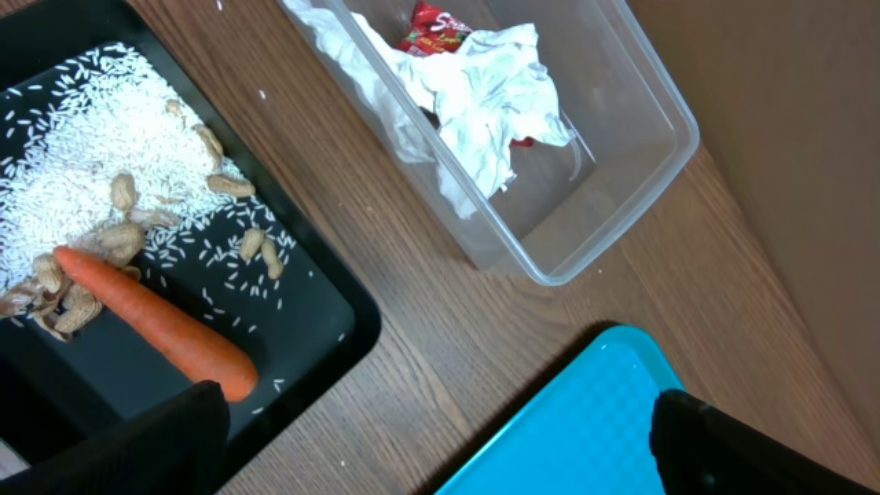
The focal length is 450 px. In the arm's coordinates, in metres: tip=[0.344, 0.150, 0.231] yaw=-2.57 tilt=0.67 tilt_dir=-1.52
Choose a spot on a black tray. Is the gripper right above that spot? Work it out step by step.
Black tray: pixel (84, 384)
Where the gripper would land: (313, 330)
Gap right in the image ≈ -0.132 m
Gap up in the image ≈ -0.030 m
Image right, in the arm's axes = (cos(yaw), sin(yaw)) = (cos(-2.57), sin(-2.57)) = (-0.841, -0.541)
Image up, in the arm's axes = (-sin(yaw), cos(yaw)) = (0.541, -0.841)
Move = gap right × image right + gap up × image up = -0.132 × (-0.841, -0.541) + (-0.030) × (0.541, -0.841) = (0.095, 0.097) m
Target = tip + move = (0.344, 0.150) + (0.095, 0.097) = (0.439, 0.247) m
Length of the move = √(0.095² + 0.097²) = 0.136 m
Lined up (within 0.02 m)? 0.136 ≥ 0.02, so no
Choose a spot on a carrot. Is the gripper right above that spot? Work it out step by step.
Carrot: pixel (202, 355)
Where the gripper would land: (313, 330)
Gap right in the image ≈ -0.067 m
Gap up in the image ≈ -0.012 m
Image right, in the arm's axes = (cos(yaw), sin(yaw)) = (cos(-2.57), sin(-2.57)) = (-0.841, -0.541)
Image up, in the arm's axes = (-sin(yaw), cos(yaw)) = (0.541, -0.841)
Move = gap right × image right + gap up × image up = -0.067 × (-0.841, -0.541) + (-0.012) × (0.541, -0.841) = (0.050, 0.046) m
Target = tip + move = (0.344, 0.150) + (0.050, 0.046) = (0.394, 0.196) m
Length of the move = √(0.050² + 0.046²) = 0.068 m
Lined up (within 0.02 m)? 0.068 ≥ 0.02, so no
